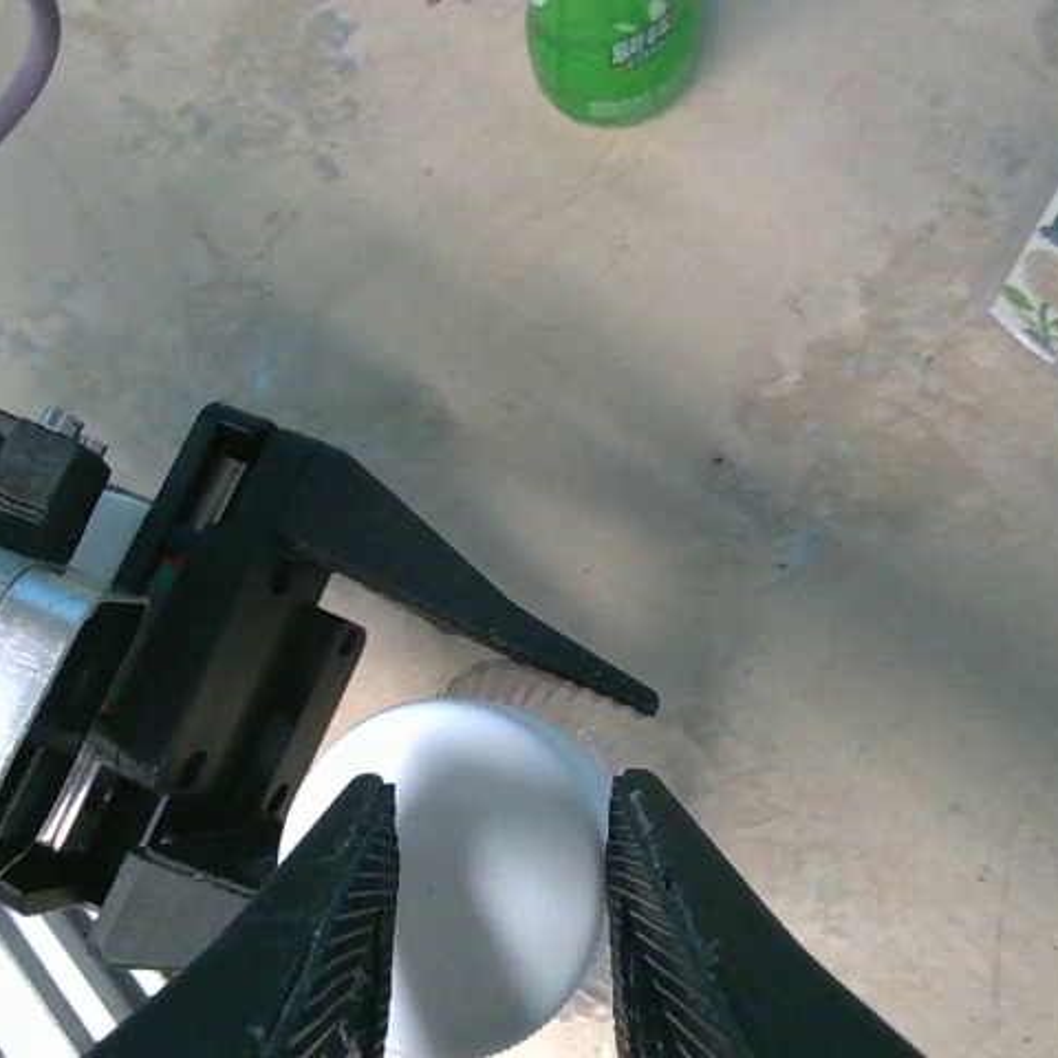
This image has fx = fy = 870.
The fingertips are 8in off the floor.
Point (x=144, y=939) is 6in above the floor.
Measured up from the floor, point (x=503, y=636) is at 6in.
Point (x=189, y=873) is 6in above the floor.
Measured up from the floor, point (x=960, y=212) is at 0in.
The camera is 12in above the floor.
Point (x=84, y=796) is 6in above the floor.
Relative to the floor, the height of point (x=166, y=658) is 6in.
